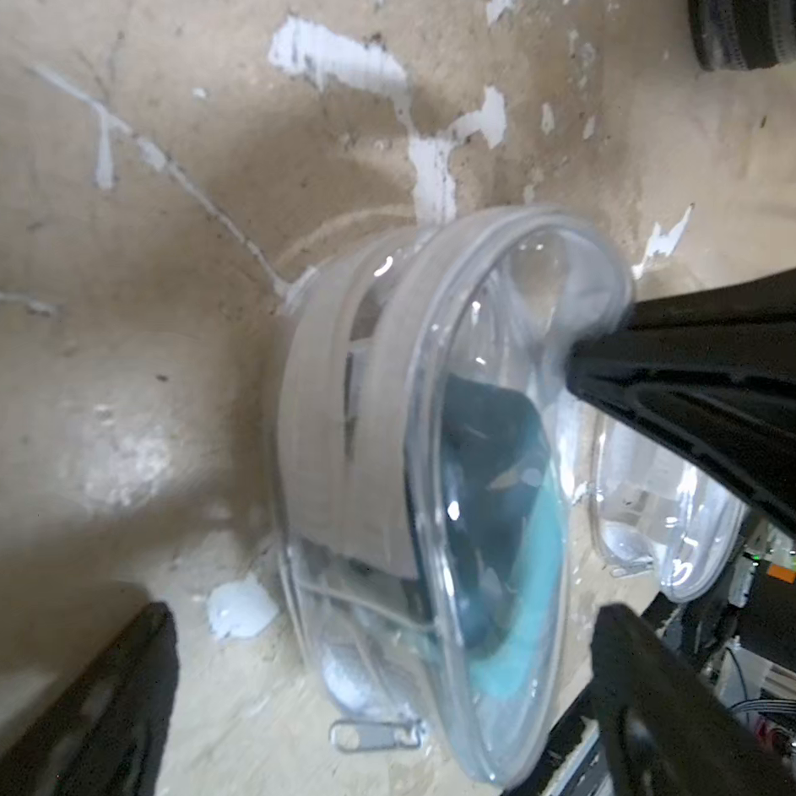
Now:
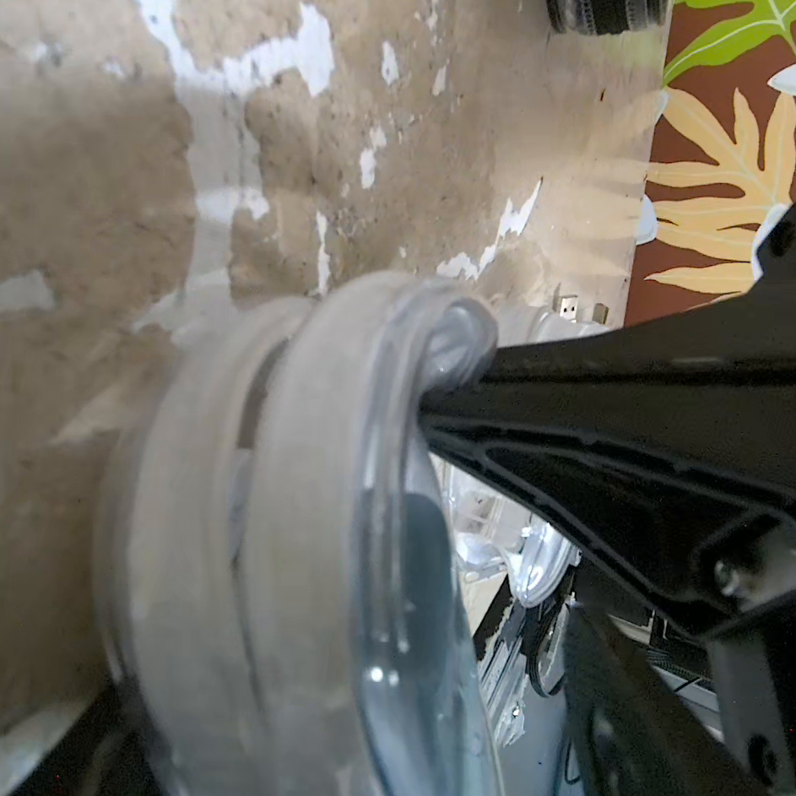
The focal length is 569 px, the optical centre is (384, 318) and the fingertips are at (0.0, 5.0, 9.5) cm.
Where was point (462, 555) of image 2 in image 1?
[607, 544]
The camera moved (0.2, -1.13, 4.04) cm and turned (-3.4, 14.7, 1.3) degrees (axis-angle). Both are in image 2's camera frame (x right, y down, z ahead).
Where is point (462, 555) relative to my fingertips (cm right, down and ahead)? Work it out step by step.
Match in image 1: (607, 544)
Lens distortion: small
Without the rotation = (607, 544) rotated by (3.4, -14.7, -1.3) degrees = (452, 490)
Parallax in y = 490 − 555 = -65 px
Pixels from centre = 490 − 318 = 172 px
Depth = (focal length × move down − pixels from centre × move ahead) ÷ parallax = (569 × (-1.13) − 172 × 4.04) ÷ (-65) = (-642.97 − 694.88) ÷ (-65) = -1337.85 ÷ (-65) = 20.6 cm
Right of the camera ≈ 2.9 cm
Down from the camera ≈ 8.1 cm
From the fingertips = (right, down, depth) − fingertips = (2.9, 8.1, 20.6) − (0.0, 5.0, 9.5) = (2.9, 3.1, 11.1) cm
Would the fingertips close on that exact spot? no
